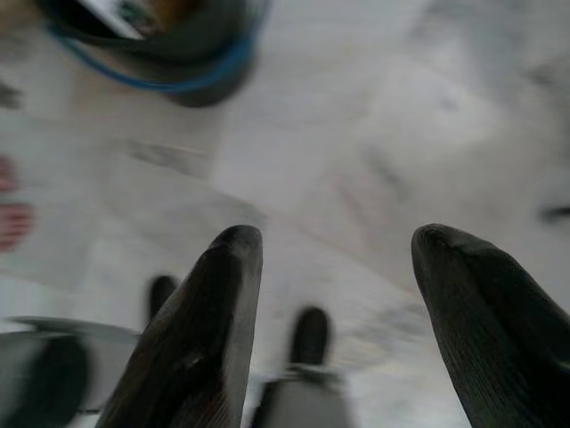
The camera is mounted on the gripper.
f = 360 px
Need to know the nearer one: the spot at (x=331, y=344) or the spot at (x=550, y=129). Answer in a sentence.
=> Looking at the spot at (x=331, y=344) and the spot at (x=550, y=129), what sits nearer the lens is the spot at (x=331, y=344).
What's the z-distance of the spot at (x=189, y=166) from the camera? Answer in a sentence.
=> The spot at (x=189, y=166) appears at a camera distance of 721 mm.
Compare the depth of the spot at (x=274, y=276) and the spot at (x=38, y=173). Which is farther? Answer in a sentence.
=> Of the spot at (x=274, y=276) and the spot at (x=38, y=173), the one with the larger depth is the spot at (x=38, y=173).
